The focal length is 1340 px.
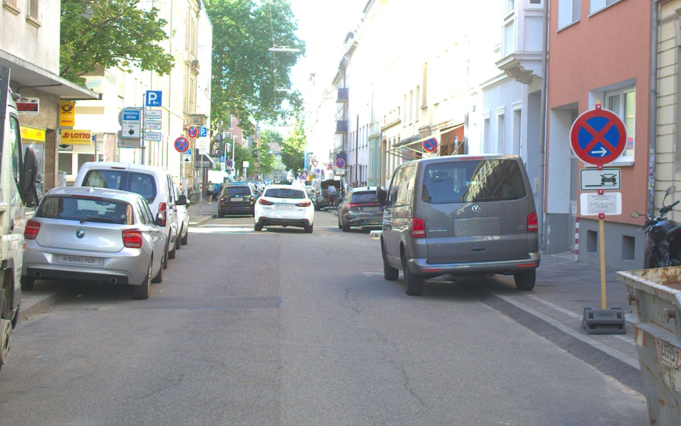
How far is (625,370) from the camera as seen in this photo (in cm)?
1162

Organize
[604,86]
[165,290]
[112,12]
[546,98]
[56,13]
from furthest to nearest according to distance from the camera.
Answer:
[112,12], [56,13], [546,98], [604,86], [165,290]

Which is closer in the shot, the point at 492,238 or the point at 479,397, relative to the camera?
the point at 479,397

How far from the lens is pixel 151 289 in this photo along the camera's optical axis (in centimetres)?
1751

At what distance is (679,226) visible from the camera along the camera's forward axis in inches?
701

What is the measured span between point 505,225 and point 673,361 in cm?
1013

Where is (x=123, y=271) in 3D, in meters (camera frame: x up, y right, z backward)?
(-0.74, -2.77, -17.03)

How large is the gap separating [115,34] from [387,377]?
34.0m

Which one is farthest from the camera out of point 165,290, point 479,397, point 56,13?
point 56,13

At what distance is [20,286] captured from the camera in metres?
10.1

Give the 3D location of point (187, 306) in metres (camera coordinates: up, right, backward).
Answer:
(-1.17, -1.93, -16.83)

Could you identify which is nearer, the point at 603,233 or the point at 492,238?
the point at 492,238

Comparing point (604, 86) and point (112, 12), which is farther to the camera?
point (112, 12)

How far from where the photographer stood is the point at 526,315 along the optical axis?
54.4 ft

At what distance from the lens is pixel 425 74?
58.4m

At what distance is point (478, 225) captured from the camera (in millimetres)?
18390

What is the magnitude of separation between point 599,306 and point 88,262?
254 inches

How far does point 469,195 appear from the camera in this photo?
18433 mm

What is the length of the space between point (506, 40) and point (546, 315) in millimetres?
21550

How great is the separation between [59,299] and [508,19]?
2207cm

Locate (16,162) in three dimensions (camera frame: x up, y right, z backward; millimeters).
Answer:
(355, -2286, -9388)

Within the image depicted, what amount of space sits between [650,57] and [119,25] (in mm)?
25485

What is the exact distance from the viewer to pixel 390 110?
79.6 m
